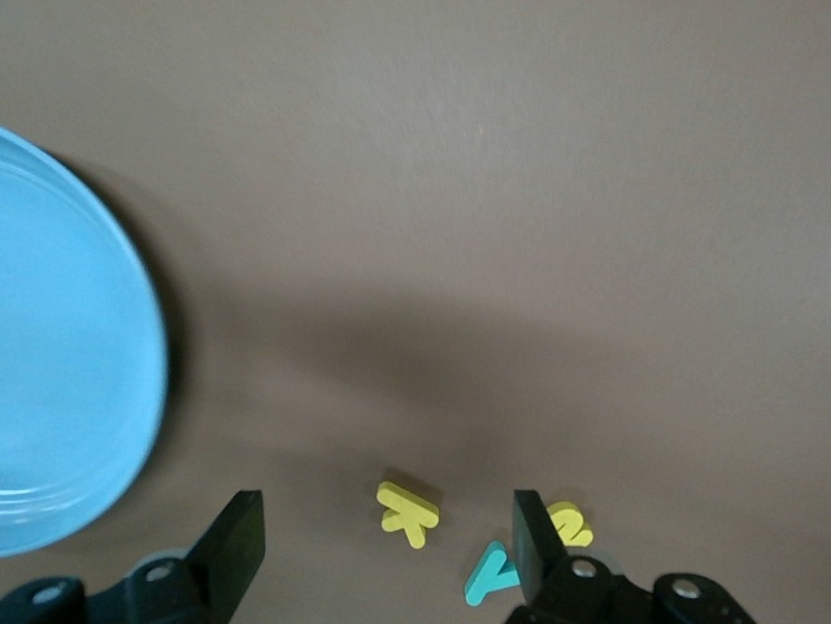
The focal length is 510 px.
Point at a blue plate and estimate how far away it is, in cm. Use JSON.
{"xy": [82, 328], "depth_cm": 23.4}
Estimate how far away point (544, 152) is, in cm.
22.4
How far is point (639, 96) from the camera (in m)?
0.220
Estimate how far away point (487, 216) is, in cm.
22.9
